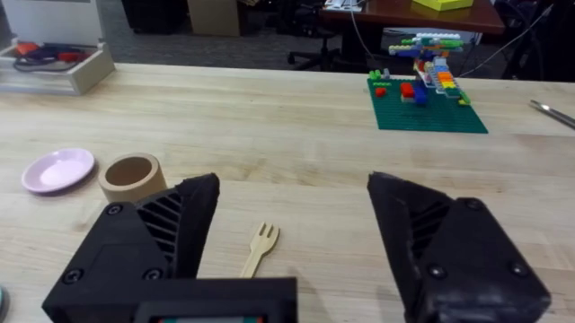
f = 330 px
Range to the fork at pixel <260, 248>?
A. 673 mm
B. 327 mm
B.
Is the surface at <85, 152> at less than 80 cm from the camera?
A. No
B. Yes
B.
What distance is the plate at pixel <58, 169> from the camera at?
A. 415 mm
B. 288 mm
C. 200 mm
A.
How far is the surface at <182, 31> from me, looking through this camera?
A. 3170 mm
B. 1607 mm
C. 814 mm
A.
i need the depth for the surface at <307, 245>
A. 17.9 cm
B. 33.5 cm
B.
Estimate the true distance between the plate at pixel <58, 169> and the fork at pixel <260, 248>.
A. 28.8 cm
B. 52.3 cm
A.
